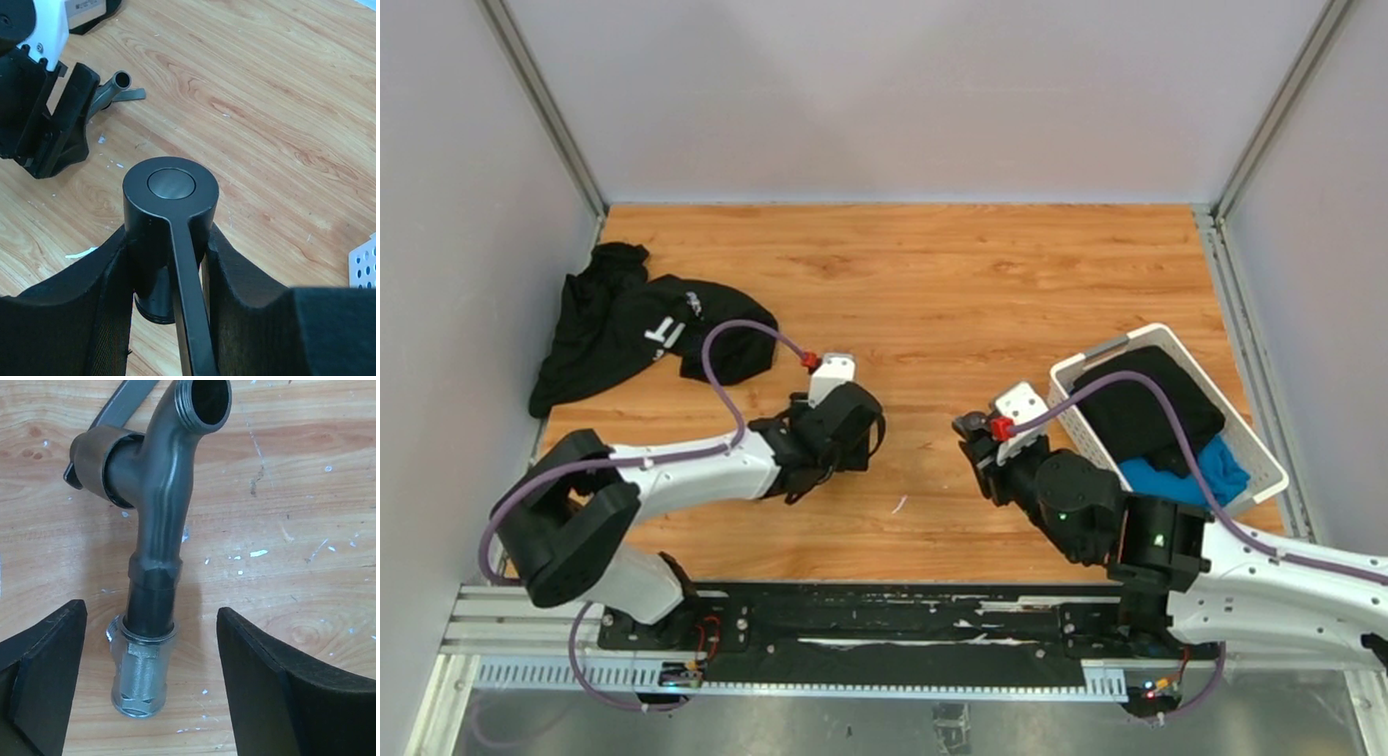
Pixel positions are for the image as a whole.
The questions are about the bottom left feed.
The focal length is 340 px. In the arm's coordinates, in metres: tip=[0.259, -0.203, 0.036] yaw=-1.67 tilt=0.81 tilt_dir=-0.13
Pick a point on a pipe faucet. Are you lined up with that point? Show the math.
Pipe faucet: at (160, 513)
Where the gripper would land if it went straight down: (151, 613)
Gap right in the image ≈ 0.001 m
Gap up in the image ≈ 0.039 m
Image right, in the arm's axes = (cos(yaw), sin(yaw)) = (cos(-1.67), sin(-1.67)) = (-0.099, -0.995)
Image up, in the arm's axes = (-sin(yaw), cos(yaw)) = (0.995, -0.099)
Move = gap right · image right + gap up · image up = 0.001 · (-0.099, -0.995) + 0.039 · (0.995, -0.099) = (0.039, -0.005) m
Goal = tip + move = (0.259, -0.203) + (0.039, -0.005) = (0.298, -0.208) m
Length of the move = √(0.039² + (-0.005)²) = 0.039 m
Lined up (within 0.02 m)? 0.039 ≥ 0.02, so no
